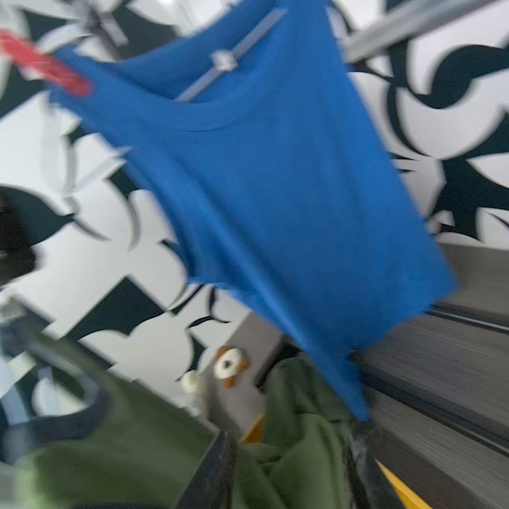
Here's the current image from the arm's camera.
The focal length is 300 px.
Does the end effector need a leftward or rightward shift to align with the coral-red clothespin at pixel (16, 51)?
left
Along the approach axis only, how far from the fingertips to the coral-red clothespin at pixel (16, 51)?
20.3 cm
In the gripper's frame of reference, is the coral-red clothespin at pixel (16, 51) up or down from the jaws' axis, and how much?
up by 12.5 cm
